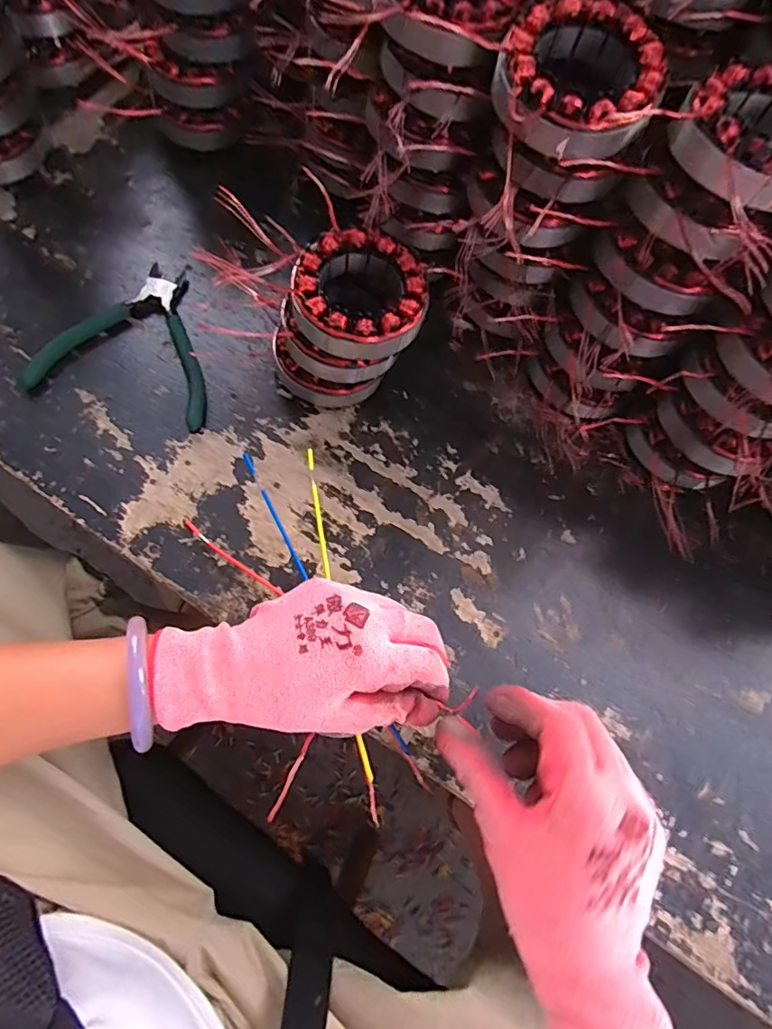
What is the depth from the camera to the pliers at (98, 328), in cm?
40.6
